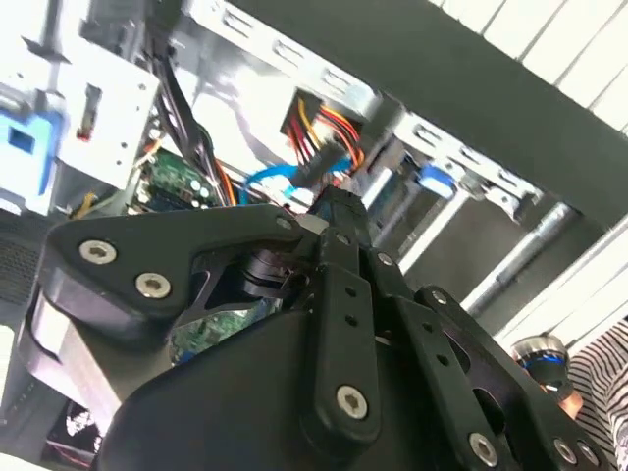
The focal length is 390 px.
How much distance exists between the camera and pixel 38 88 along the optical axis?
168 mm

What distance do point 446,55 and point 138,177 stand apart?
0.955 feet

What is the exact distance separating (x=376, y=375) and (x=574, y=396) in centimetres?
50.2

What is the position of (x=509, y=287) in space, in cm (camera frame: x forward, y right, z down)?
(20.6, 10.5, 2.8)

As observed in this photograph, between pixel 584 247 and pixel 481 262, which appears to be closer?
pixel 584 247

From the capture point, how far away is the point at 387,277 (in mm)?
118

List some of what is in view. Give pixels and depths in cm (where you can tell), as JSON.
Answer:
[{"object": "open computer case", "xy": [471, 88], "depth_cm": 15.6}, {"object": "green circuit board", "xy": [178, 181], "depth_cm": 35.1}, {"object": "blue cable", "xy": [278, 170]}]

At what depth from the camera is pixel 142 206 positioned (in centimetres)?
34.5

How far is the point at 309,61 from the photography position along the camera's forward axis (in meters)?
0.156

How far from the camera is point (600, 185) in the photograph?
0.174 meters

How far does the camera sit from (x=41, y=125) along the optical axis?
0.562 ft

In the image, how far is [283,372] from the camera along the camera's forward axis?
7.1cm

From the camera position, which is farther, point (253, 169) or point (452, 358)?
point (253, 169)

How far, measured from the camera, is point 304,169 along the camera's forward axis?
164 mm

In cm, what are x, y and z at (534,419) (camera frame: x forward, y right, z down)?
(8.4, 4.9, 4.1)

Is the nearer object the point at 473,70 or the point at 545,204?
the point at 473,70

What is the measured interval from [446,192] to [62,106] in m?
0.186

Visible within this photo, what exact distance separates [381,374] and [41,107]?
0.615 ft
